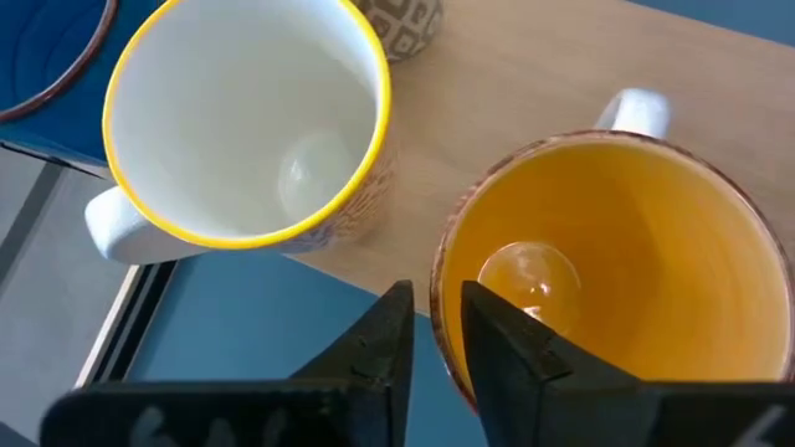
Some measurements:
Should the hand be moved left or right to match up with the orange-patterned mug at (246, 116)?
A: right
B: left
B: left
hmm, the wooden board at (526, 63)... left of my hand or right?
A: left
B: right
B: right
How deep is the orange-patterned mug at (246, 116) relative to the fingertips, in the gripper's pointing direction?
A: 1.9cm
B: 5.6cm
C: 1.1cm
D: 3.3cm
B: 5.6cm
